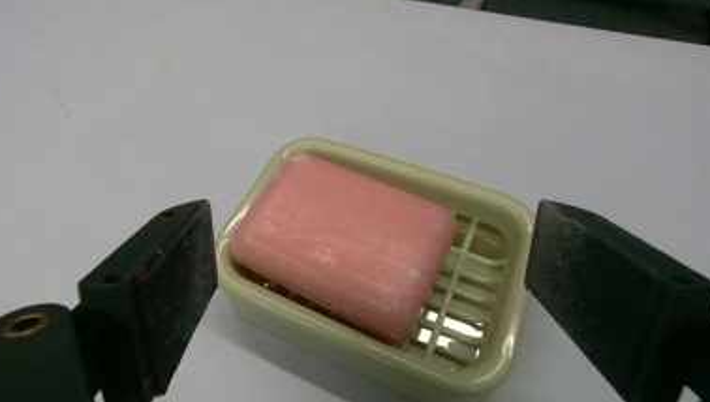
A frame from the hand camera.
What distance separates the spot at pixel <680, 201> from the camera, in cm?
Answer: I'd say 20.6 cm.
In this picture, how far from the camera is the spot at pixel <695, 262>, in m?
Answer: About 0.189 m.
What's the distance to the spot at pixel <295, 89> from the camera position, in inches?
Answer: 10.4 in, roughly.
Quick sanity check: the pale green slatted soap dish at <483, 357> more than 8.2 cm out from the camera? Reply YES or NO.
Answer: YES
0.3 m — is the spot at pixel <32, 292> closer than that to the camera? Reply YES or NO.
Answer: YES
